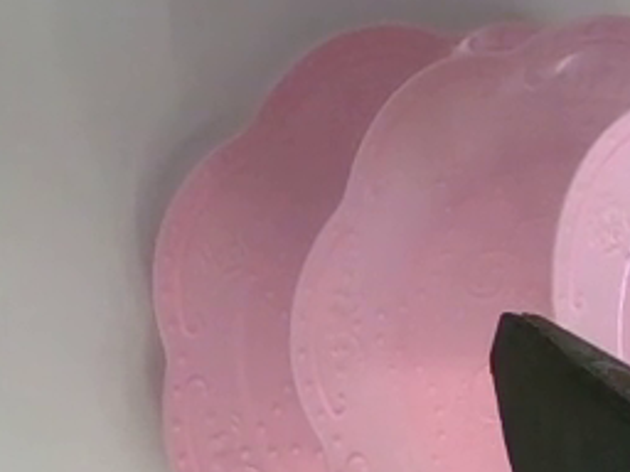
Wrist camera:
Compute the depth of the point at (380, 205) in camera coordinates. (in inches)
12.7
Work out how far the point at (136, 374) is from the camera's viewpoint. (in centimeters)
40.4
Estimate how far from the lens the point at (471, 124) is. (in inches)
13.1
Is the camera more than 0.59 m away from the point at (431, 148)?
no
